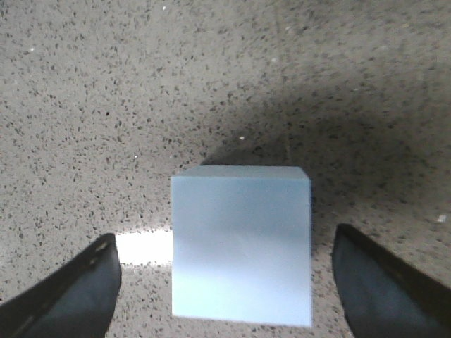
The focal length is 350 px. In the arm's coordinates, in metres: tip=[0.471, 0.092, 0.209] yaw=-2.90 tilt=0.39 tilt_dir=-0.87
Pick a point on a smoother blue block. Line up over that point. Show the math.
Smoother blue block: at (242, 217)
Spot straight below the gripper: (245, 234)
Error right in the picture: about -0.001 m
Error up in the picture: about 0.008 m
Picture right, in the arm's axes = (cos(yaw), sin(yaw)) = (cos(-2.90), sin(-2.90)) = (-0.971, -0.239)
Picture up, in the arm's axes = (-sin(yaw), cos(yaw)) = (0.239, -0.971)
Move = error right * picture right + error up * picture up = -0.001 * (-0.971, -0.239) + 0.008 * (0.239, -0.971) = (0.003, -0.008) m
New position = tip + move = (0.471, 0.092) + (0.003, -0.008) = (0.474, 0.084) m
Distance to move = sqrt(0.003^2 + (-0.008)^2) = 0.009 m
Lined up before moving (within 0.02 m)? 0.009 < 0.02, so yes
